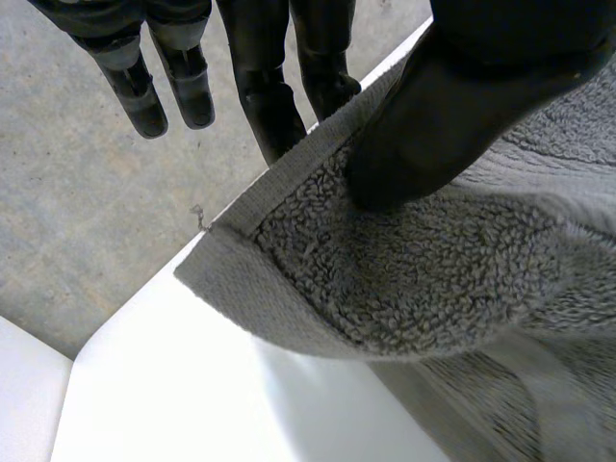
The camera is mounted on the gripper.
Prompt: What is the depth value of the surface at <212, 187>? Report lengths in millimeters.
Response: 605 millimetres

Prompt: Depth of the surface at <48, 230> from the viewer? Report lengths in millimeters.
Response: 519 millimetres

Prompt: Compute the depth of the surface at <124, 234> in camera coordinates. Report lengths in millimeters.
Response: 562 millimetres

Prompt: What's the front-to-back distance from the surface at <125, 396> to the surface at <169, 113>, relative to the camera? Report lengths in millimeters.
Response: 194 millimetres

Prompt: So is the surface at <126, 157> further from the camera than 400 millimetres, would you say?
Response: yep

